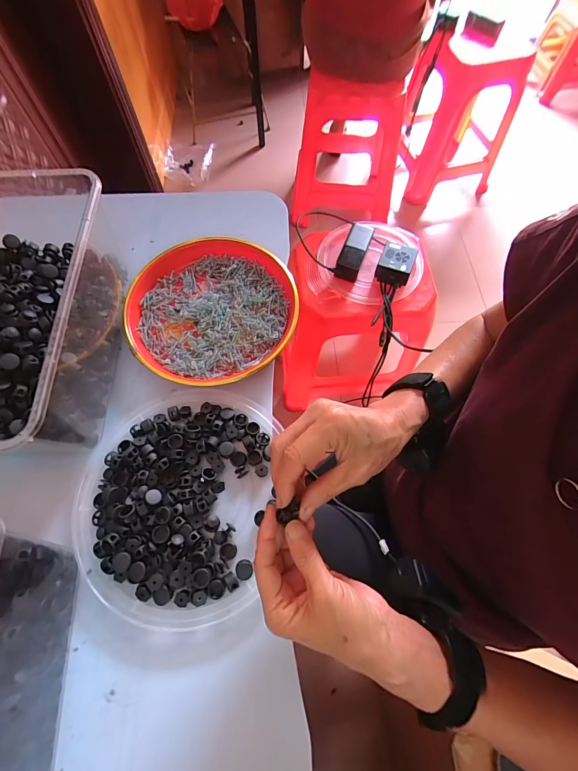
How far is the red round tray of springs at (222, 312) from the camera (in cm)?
44.6
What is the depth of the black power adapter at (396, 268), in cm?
76.1
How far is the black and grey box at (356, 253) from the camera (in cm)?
77.4
